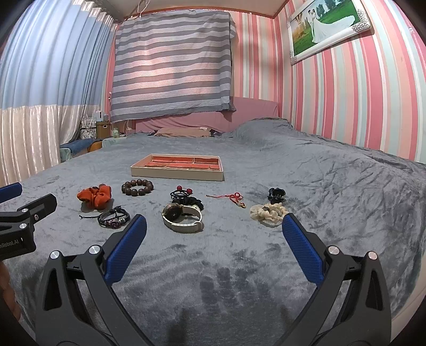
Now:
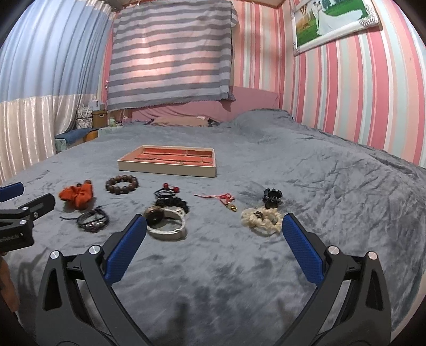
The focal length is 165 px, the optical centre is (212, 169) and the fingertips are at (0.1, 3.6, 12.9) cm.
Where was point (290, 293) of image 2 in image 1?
[299, 271]
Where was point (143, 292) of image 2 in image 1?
[170, 275]
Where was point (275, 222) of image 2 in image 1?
[280, 214]
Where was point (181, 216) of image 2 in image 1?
[199, 211]
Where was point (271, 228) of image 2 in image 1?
[278, 219]
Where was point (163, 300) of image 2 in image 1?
[189, 281]
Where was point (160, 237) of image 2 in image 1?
[181, 229]
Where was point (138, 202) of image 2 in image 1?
[155, 202]
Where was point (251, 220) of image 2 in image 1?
[259, 213]
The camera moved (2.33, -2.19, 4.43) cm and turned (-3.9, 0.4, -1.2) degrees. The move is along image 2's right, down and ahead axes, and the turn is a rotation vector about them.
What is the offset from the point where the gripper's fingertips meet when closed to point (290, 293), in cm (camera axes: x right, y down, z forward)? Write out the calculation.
Match in image 1: (299, 271)
Lens distortion: too large to triangulate
Depth ≈ 14.7 cm
Right of the camera ≈ 9.9 cm
Down from the camera ≈ 15.8 cm
Offset = (right, down, depth) - fingertips = (9.9, 15.8, 14.7) - (0.1, 3.6, 12.9) = (9.8, 12.2, 1.8) cm
Would the fingertips close on that exact spot? no
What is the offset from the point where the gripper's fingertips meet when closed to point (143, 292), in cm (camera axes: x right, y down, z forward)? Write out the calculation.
Match in image 1: (170, 275)
Lens distortion: too large to triangulate
Depth ≈ 14.7 cm
Right of the camera ≈ -8.6 cm
Down from the camera ≈ 15.2 cm
Offset = (right, down, depth) - fingertips = (-8.6, 15.2, 14.7) - (0.1, 3.6, 12.9) = (-8.7, 11.6, 1.8) cm
Would the fingertips close on that exact spot? no
